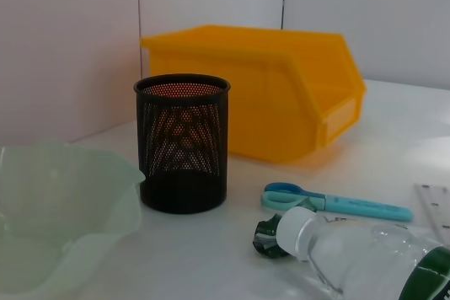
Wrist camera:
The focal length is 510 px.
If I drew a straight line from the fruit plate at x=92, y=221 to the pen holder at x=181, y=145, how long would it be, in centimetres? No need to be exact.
Approx. 10 centimetres.
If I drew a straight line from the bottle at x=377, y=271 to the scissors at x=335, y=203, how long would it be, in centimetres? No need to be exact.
Approx. 17 centimetres.
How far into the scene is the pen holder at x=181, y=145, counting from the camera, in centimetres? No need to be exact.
Approx. 41 centimetres.
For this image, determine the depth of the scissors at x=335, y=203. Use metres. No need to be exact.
Approx. 0.43 metres.
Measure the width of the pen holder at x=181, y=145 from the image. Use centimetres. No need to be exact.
Approx. 8 centimetres.
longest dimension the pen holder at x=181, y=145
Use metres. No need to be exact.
Approx. 0.13 metres.
